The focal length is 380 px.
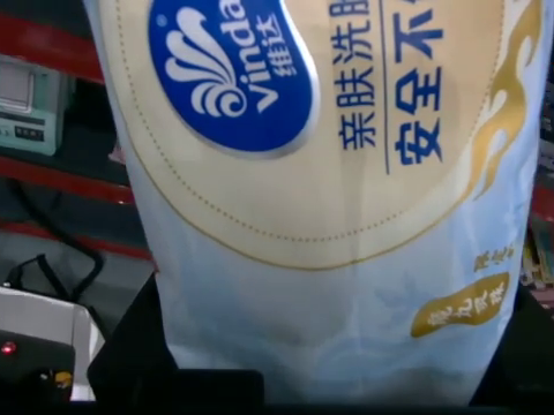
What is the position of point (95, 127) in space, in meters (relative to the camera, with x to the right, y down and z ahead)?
(-0.350, -0.154, 0.737)

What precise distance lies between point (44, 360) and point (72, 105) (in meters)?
0.579

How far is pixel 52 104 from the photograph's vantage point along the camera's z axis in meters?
0.668

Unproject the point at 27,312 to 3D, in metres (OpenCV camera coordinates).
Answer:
(-0.606, 0.256, 0.935)

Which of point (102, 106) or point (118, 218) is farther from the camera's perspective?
point (118, 218)

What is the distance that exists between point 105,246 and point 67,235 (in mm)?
99

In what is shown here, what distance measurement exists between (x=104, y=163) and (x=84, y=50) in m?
0.408

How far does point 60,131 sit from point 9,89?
0.097 m

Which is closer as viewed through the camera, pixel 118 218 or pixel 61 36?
pixel 61 36

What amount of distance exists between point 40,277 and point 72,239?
0.147 m

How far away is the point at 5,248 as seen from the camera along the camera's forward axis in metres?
1.071

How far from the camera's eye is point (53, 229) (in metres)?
1.038

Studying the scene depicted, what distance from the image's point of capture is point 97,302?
112.1 cm

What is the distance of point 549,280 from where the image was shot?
885 mm

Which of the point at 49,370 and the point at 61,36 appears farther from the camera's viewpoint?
the point at 49,370

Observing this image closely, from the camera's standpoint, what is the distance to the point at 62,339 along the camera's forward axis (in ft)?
2.991

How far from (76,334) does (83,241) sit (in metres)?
0.259

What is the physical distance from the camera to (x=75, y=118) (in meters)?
0.729

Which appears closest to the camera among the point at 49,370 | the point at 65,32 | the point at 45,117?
the point at 65,32

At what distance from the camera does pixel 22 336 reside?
2.913 feet

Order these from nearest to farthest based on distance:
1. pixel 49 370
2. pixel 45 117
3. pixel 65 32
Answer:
1. pixel 65 32
2. pixel 45 117
3. pixel 49 370

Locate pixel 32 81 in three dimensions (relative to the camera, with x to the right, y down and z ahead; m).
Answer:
(-0.413, -0.214, 0.651)

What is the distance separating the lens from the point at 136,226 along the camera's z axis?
3.575ft
